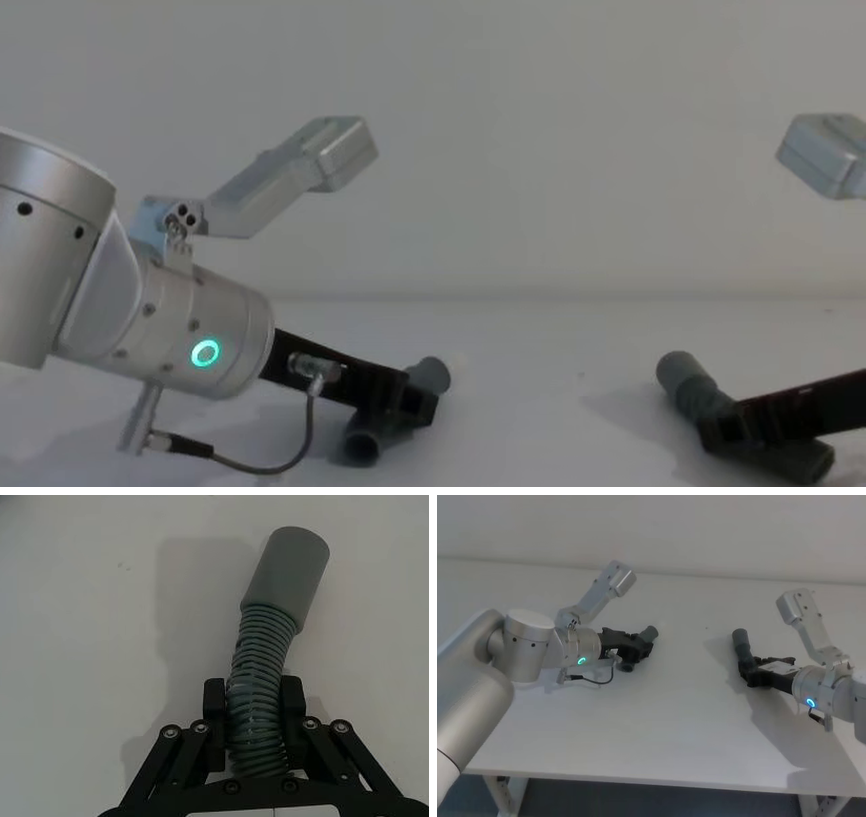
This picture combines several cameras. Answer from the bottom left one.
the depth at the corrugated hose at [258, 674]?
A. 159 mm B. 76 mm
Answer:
A
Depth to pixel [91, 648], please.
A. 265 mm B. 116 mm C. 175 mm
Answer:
C
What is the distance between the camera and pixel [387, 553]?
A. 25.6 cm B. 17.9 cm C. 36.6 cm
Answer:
B
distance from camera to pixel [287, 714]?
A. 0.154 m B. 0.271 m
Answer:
A
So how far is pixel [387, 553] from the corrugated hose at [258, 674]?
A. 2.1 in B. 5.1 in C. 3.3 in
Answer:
C
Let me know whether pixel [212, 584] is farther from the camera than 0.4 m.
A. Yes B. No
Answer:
B
